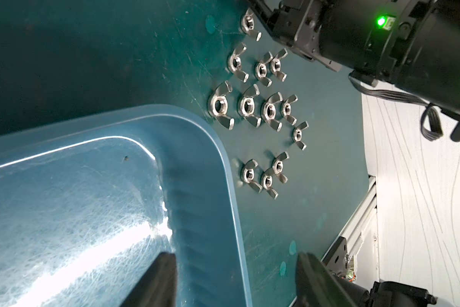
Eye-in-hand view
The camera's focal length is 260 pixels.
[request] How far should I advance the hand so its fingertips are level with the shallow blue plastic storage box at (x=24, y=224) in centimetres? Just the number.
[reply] 3.6
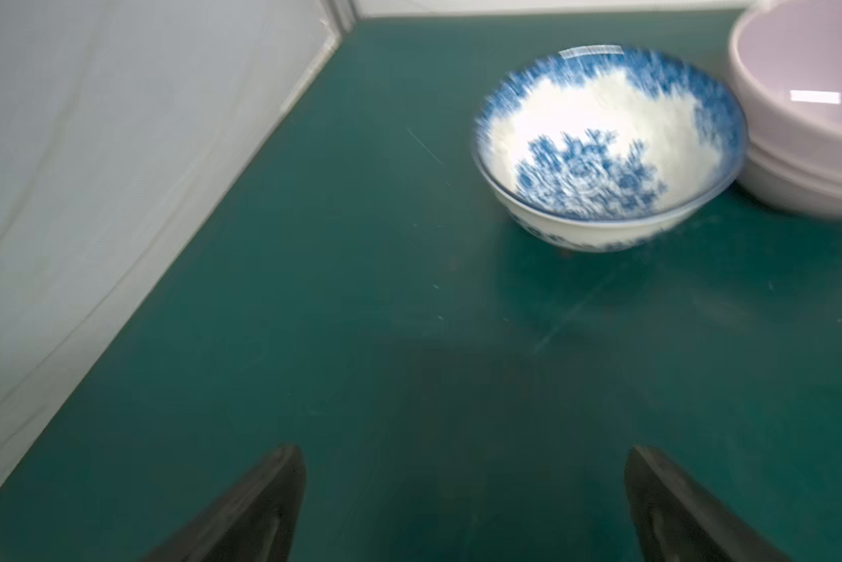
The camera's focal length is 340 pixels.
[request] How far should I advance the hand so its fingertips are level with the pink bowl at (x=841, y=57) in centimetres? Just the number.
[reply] 14.2
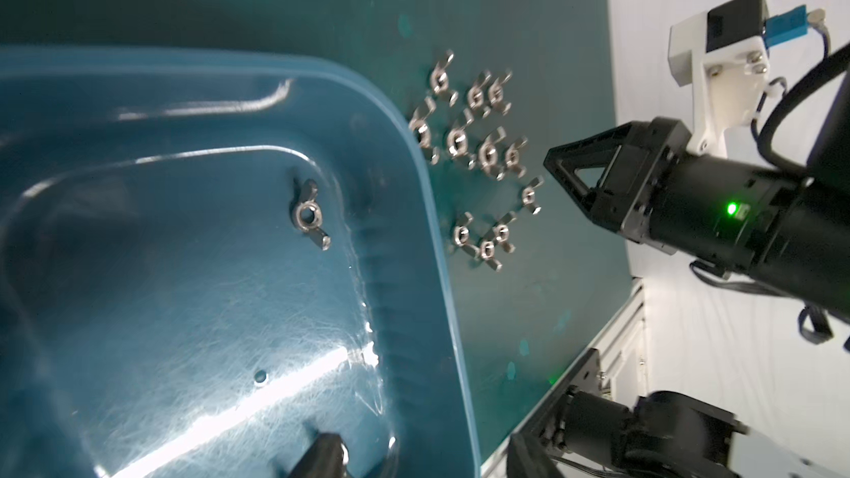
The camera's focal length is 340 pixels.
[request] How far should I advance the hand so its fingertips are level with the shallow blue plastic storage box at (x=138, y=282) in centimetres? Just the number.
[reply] 5.9
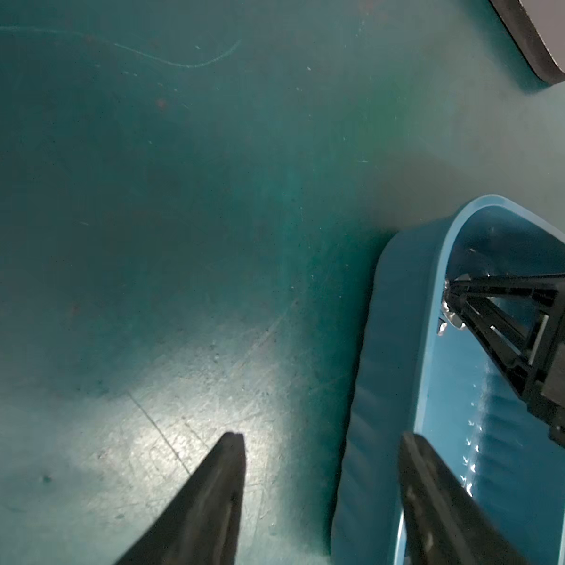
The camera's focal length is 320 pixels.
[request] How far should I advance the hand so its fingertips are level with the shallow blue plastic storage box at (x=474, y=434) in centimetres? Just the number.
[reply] 11.4
